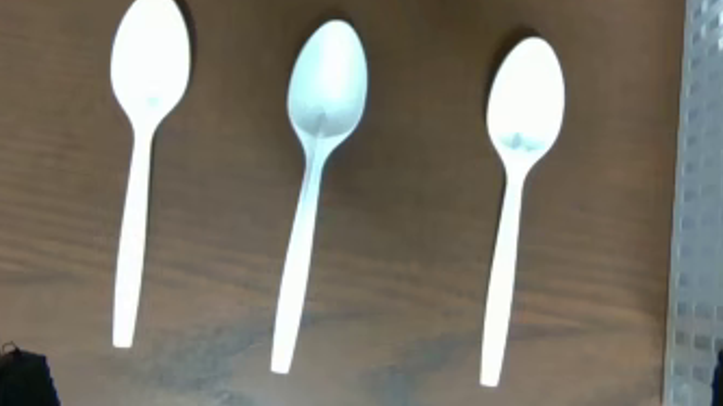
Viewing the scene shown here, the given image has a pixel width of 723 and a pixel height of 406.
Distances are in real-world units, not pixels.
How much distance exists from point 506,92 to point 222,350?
0.601 ft

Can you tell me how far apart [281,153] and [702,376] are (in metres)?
0.214

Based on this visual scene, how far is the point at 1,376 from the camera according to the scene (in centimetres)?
8.7

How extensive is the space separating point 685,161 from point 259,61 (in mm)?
217

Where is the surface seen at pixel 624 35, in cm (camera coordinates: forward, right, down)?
(35.9, 13.7, -8.7)

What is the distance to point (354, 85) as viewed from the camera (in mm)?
338

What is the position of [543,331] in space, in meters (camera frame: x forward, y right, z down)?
(0.343, 0.088, 0.061)

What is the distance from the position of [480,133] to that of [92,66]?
7.70 inches

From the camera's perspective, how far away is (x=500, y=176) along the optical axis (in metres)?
0.349

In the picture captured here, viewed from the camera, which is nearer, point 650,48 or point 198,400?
point 198,400

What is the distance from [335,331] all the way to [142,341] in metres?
0.090

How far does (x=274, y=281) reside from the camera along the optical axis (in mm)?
340

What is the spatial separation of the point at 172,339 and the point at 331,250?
0.084 meters

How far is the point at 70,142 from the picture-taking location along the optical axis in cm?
34.2

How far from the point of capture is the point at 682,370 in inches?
12.81

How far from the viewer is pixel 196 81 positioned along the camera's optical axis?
0.347 metres

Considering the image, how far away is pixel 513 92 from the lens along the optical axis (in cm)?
34.2

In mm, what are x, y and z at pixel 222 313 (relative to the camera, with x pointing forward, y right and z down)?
(338, -65, 51)

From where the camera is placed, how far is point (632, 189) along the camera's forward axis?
13.83 inches
